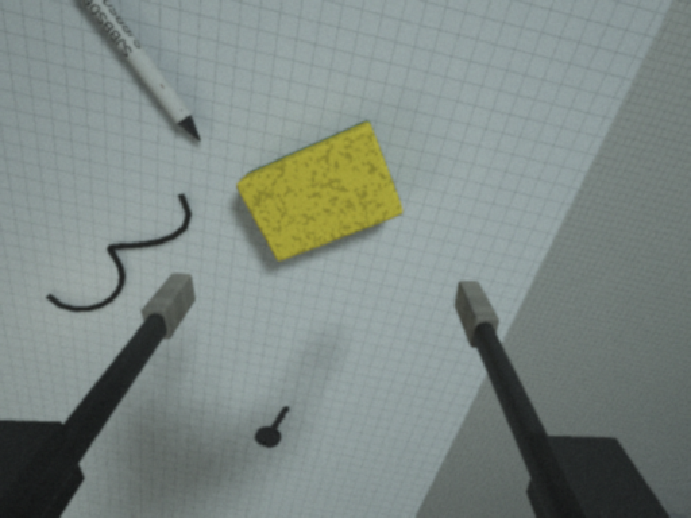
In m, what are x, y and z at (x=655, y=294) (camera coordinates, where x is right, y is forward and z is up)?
(1.021, 1.341, -0.118)

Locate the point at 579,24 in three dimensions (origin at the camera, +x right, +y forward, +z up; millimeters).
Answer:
(131, 227, 131)

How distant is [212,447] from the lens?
393 mm

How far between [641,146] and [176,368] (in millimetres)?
1314

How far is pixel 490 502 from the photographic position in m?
1.845

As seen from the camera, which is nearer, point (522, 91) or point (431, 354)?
point (522, 91)

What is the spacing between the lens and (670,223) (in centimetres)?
123.0

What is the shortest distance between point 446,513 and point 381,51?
84.79 inches

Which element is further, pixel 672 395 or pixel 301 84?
pixel 672 395

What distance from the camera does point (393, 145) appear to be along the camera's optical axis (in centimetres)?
26.0

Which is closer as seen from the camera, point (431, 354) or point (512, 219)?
point (512, 219)

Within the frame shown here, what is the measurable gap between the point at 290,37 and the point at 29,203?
21.8 centimetres

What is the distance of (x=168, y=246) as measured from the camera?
0.298 m

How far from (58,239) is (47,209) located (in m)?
0.023

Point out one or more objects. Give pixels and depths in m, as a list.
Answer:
- key (271, 432): 0.376 m
- marker (142, 64): 0.234 m
- sponge (321, 192): 0.247 m

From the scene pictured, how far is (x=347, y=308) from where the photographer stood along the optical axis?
1.037ft

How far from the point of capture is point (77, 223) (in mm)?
293

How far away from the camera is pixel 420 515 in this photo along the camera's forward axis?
6.261ft
